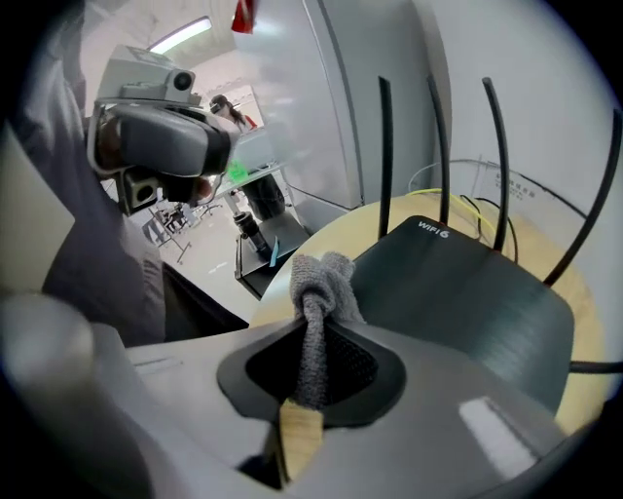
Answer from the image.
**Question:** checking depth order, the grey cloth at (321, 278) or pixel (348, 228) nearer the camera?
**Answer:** Closer: the grey cloth at (321, 278)

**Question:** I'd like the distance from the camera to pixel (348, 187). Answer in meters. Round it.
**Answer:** Looks like 0.34 m.

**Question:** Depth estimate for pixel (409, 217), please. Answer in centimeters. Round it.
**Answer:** It's roughly 18 cm from the lens.

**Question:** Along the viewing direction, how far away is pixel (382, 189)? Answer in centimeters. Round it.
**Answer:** I'd estimate 16 cm.

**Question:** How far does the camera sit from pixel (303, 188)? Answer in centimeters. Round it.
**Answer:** I'd estimate 57 cm.

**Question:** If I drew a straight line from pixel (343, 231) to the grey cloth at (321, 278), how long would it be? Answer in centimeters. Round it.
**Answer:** Somewhere around 18 cm.

